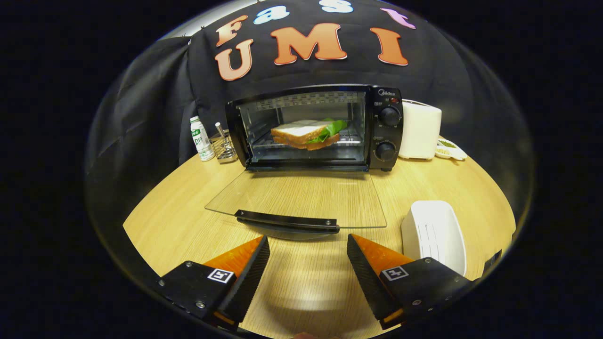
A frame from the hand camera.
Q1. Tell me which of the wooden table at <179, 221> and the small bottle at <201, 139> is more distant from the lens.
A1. The small bottle sits farther back.

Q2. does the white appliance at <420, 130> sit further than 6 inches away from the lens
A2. Yes

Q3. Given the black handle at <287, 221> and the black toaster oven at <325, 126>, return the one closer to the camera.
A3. Closer: the black handle

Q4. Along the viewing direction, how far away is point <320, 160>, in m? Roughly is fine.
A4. Roughly 0.30 metres.

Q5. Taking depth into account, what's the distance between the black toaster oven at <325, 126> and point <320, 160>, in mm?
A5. They're about 79 millimetres apart.

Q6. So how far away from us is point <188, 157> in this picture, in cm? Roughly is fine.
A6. Its depth is about 75 centimetres.

